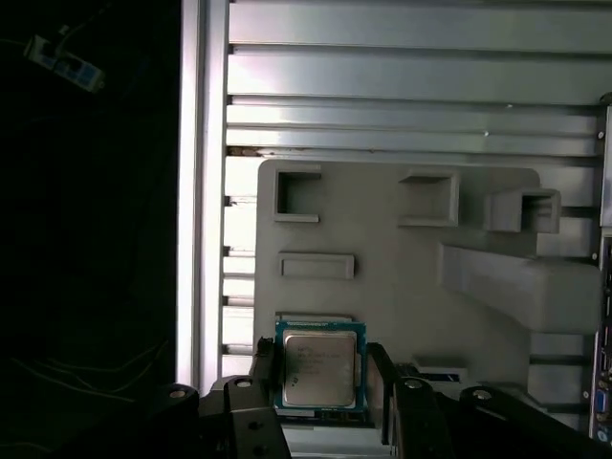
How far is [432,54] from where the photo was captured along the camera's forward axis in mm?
293

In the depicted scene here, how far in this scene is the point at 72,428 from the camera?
46.95 inches

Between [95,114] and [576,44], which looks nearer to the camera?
[576,44]

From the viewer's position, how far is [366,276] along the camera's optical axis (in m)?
0.294

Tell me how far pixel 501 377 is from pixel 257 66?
0.311m

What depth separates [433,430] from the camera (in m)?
0.086

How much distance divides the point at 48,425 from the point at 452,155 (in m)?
1.456

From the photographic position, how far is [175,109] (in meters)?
1.134

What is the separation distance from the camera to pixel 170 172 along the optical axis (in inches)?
44.97

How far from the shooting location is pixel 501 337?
0.295m

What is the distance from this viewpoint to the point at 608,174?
284mm

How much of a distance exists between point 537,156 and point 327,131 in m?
0.166

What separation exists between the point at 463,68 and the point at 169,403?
0.306 metres

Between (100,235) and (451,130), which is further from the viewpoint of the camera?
(100,235)

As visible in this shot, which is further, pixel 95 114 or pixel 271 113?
pixel 95 114

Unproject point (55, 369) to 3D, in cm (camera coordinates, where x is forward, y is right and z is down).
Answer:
(118.0, -78.1, 41.8)

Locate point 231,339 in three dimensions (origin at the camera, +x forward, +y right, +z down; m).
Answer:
(0.306, -0.058, 0.083)

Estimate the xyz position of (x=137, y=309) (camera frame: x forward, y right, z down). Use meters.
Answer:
(1.162, -0.514, 0.223)

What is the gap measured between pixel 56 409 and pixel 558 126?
1.476 metres

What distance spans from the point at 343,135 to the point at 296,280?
0.120 m

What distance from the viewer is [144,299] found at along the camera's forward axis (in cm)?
116.0
